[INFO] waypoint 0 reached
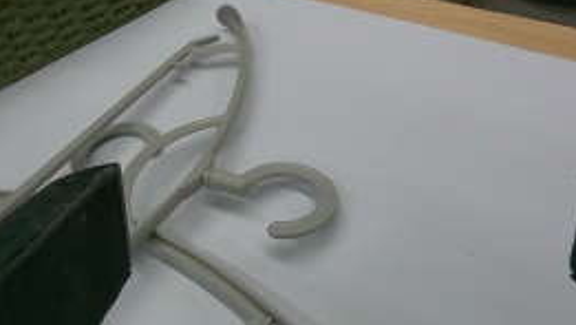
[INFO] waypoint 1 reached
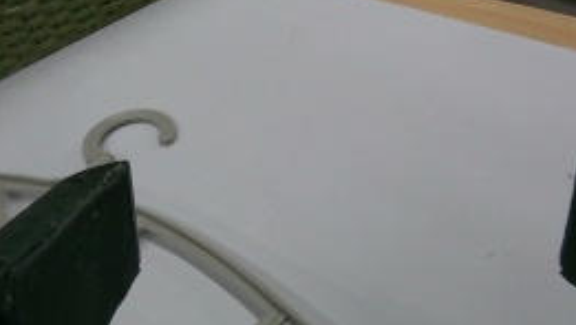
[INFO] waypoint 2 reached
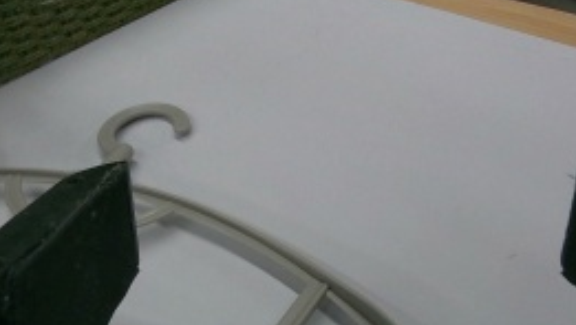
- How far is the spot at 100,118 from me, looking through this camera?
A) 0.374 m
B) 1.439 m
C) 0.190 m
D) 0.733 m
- A
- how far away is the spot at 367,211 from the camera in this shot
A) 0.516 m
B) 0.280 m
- B
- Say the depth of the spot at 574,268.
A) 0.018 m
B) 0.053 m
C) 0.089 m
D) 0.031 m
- C
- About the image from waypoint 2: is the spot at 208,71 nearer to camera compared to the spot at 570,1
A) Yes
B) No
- A
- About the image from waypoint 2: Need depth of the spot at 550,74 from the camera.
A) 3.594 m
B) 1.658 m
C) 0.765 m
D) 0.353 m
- D
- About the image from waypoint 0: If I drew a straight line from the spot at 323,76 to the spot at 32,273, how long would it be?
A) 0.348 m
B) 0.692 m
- A
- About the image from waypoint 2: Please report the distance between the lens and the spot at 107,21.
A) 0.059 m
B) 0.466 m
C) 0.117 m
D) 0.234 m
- B
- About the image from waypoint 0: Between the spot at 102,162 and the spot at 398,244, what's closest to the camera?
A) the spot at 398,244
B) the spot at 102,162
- A
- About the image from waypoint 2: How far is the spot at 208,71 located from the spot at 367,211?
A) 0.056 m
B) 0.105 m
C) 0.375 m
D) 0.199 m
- D
